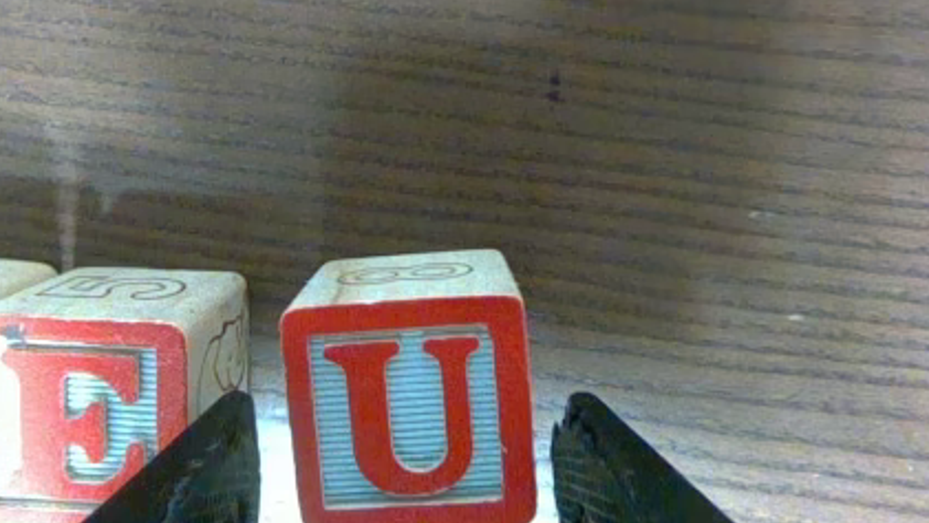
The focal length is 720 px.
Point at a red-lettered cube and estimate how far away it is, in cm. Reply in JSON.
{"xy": [402, 323], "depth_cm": 8.6}
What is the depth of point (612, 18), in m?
0.111
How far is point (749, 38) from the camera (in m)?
0.110
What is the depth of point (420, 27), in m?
0.113
